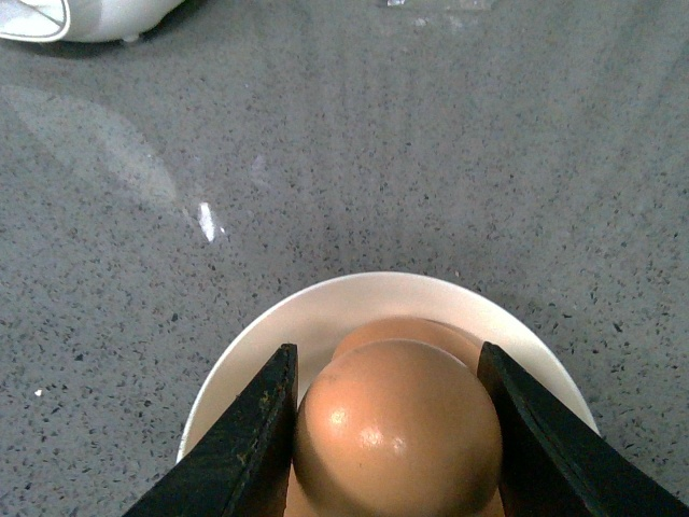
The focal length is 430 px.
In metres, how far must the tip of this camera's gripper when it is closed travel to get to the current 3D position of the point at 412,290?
0.047

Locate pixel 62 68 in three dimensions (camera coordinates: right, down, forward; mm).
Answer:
(-215, -149, 324)

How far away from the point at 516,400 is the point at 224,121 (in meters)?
0.253

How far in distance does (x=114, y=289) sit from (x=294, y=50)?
8.54 inches

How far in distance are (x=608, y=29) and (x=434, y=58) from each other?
0.426ft

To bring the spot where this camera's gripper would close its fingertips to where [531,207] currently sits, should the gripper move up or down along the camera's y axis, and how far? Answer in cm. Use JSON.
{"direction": "up", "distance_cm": 5.1}

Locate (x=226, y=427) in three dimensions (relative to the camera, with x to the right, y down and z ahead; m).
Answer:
(-0.019, 0.027, 0.070)

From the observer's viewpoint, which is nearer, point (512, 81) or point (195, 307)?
point (195, 307)

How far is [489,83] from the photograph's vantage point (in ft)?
0.918

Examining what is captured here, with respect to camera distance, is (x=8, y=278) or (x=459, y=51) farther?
(x=459, y=51)

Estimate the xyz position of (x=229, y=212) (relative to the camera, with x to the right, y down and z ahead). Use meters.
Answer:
(-0.062, -0.027, 0.230)

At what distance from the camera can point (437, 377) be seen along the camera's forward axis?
0.081 metres

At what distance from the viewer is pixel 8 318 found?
202 mm

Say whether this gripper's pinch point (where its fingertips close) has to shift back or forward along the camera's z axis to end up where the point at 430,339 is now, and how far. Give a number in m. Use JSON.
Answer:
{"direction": "forward", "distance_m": 0.034}

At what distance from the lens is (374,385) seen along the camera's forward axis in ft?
0.262

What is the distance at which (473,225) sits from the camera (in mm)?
213

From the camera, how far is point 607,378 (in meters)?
0.167

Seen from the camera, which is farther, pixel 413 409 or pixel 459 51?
pixel 459 51

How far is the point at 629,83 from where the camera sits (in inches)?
10.63

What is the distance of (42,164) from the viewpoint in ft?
0.865

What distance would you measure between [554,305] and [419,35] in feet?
0.766

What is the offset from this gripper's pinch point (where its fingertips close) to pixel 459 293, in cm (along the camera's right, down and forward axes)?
(2.8, -1.3, 3.7)

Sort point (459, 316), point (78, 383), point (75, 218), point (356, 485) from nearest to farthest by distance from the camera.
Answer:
1. point (356, 485)
2. point (459, 316)
3. point (78, 383)
4. point (75, 218)

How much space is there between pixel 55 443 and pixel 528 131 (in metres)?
0.280

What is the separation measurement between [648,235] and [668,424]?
91mm

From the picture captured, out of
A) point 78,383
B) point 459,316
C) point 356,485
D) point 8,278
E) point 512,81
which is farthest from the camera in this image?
point 512,81

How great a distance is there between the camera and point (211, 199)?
236 mm
